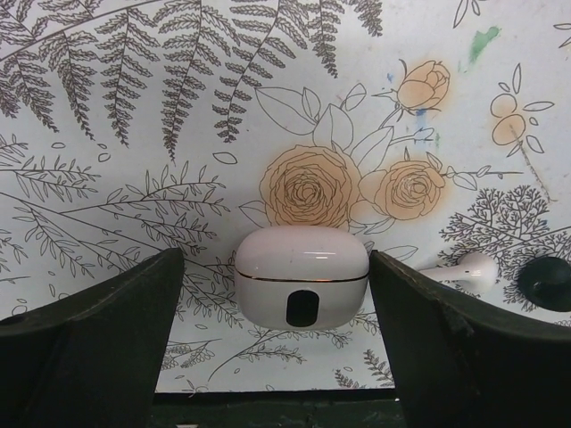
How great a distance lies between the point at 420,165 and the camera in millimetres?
138

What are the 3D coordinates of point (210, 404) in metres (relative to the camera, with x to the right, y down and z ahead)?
(-0.039, 0.106, 0.196)

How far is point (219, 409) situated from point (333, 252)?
0.426 feet

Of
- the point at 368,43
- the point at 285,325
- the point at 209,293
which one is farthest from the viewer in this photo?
the point at 209,293

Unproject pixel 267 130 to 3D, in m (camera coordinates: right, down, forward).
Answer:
(-0.004, -0.032, 0.131)

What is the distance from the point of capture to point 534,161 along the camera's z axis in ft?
0.455

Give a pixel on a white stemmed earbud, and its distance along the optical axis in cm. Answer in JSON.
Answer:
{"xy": [468, 268], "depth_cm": 14.5}

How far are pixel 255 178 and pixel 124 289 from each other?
0.208ft

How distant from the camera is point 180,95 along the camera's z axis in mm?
125

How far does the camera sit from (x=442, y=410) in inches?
3.30

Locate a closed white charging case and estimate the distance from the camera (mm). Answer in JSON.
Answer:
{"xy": [302, 275], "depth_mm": 130}

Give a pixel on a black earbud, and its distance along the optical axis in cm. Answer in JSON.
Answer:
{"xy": [544, 283], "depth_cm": 15.6}

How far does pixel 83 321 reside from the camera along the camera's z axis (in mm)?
77

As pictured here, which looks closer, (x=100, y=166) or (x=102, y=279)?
(x=100, y=166)

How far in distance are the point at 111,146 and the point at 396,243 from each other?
12.3cm

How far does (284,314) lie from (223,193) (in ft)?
0.176

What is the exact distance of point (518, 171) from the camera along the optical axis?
14.0 cm

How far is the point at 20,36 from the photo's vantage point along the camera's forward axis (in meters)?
0.116

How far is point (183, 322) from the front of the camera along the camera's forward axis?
6.57 inches

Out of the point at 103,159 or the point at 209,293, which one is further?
the point at 209,293
